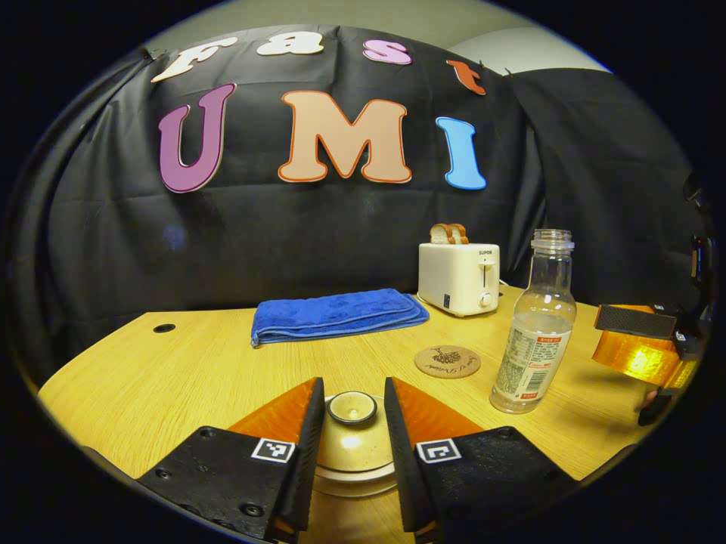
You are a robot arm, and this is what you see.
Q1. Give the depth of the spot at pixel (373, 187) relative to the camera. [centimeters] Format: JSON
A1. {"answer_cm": 56.1}

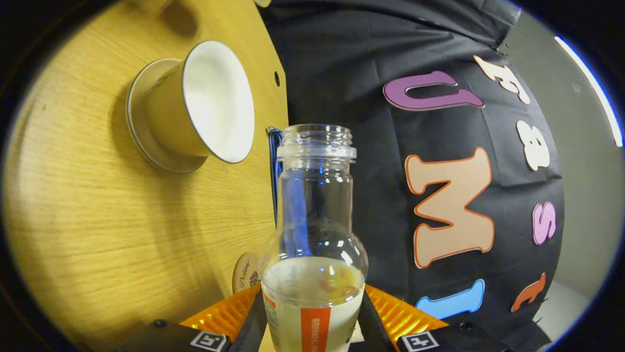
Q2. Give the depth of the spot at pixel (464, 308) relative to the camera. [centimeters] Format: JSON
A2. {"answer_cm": 45.1}

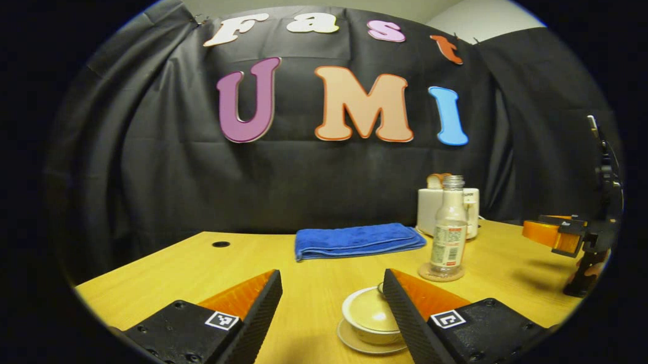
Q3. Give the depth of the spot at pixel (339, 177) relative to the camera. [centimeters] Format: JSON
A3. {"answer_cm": 60.9}

